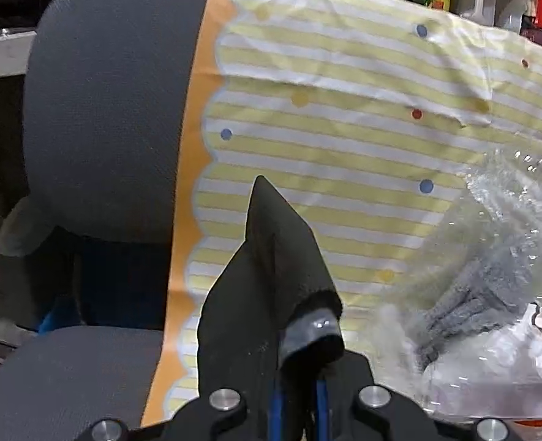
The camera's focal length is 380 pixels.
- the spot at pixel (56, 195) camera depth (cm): 32.7
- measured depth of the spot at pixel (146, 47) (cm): 30.9
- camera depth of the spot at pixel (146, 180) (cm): 33.3
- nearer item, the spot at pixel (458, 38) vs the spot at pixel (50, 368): spot at pixel (50, 368)
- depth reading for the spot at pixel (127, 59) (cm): 30.7
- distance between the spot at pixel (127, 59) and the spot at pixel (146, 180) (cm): 11.6
